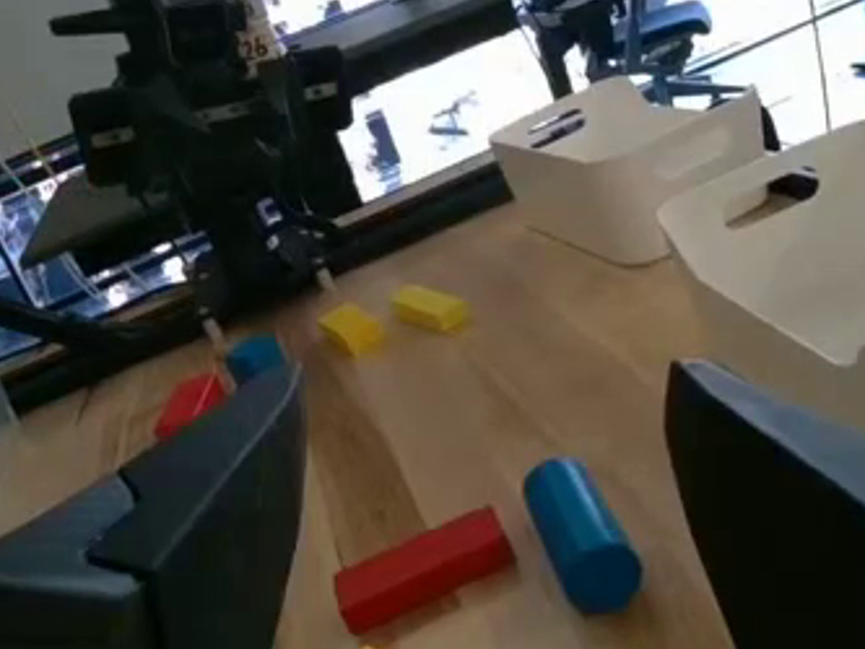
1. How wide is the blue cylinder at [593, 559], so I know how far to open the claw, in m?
Maybe 0.028 m.
